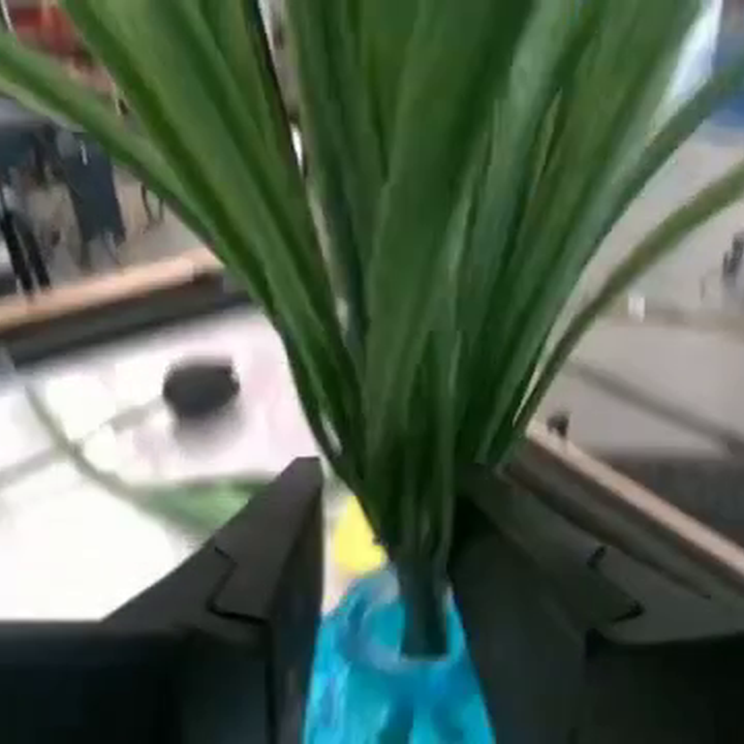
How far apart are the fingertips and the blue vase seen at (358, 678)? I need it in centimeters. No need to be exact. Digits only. 5
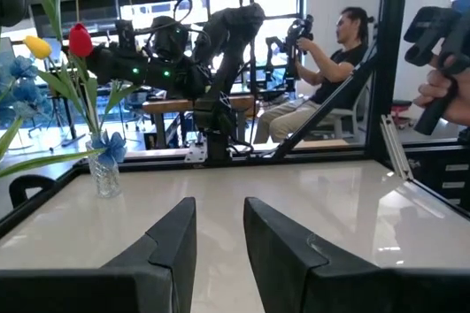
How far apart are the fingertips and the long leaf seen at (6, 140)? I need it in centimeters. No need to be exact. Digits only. 22
